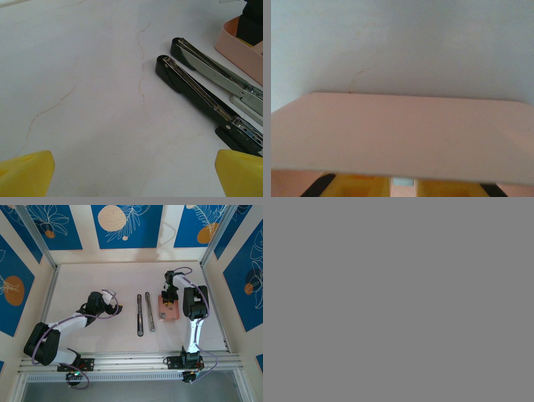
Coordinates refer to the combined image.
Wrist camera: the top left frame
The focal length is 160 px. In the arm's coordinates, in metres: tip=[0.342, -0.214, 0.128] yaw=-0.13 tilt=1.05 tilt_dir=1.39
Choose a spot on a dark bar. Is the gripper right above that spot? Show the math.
Dark bar: pixel (197, 96)
Going straight down, the gripper lands at: (127, 182)
Offset right in the image ≈ 0.097 m
Offset up in the image ≈ 0.106 m
Image right, in the arm's axes = (cos(yaw), sin(yaw)) = (cos(-0.13), sin(-0.13)) = (0.992, -0.130)
Image up, in the arm's axes = (-sin(yaw), cos(yaw)) = (0.130, 0.992)
Move = offset right · image right + offset up · image up = 0.097 · (0.992, -0.130) + 0.106 · (0.130, 0.992) = (0.110, 0.093) m
Target = tip + move = (0.342, -0.214) + (0.110, 0.093) = (0.452, -0.121) m
Distance to move = √(0.110² + 0.093²) = 0.144 m
Lined up (within 0.02 m)? 0.144 ≥ 0.02, so no
